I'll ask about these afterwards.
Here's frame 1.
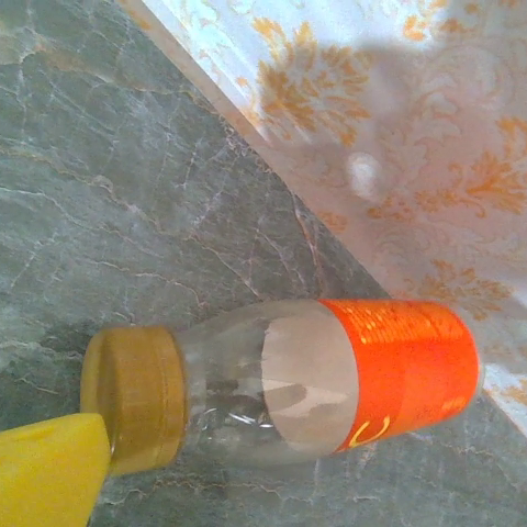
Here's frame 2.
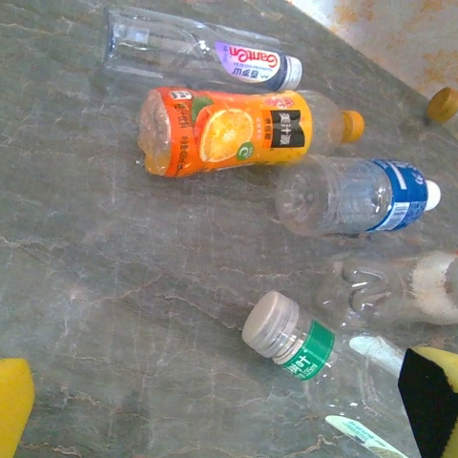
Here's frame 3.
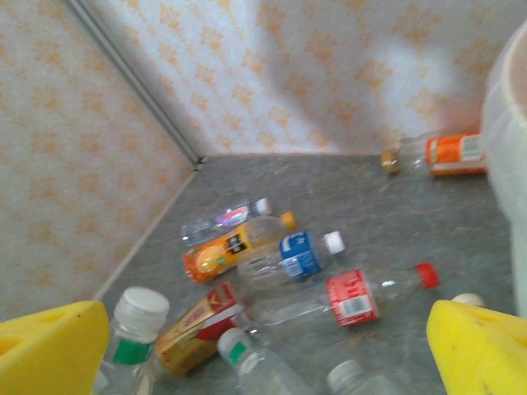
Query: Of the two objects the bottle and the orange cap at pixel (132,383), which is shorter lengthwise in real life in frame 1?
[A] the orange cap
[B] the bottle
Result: [A] the orange cap
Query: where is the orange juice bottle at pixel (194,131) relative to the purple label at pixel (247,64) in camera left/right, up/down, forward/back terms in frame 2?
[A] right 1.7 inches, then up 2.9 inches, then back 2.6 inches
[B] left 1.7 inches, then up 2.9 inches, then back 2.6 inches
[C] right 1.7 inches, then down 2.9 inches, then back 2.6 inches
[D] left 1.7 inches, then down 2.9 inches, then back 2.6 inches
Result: [D] left 1.7 inches, then down 2.9 inches, then back 2.6 inches
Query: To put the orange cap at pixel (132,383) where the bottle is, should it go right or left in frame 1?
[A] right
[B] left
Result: [A] right
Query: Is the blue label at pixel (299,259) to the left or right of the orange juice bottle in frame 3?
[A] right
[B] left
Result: [A] right
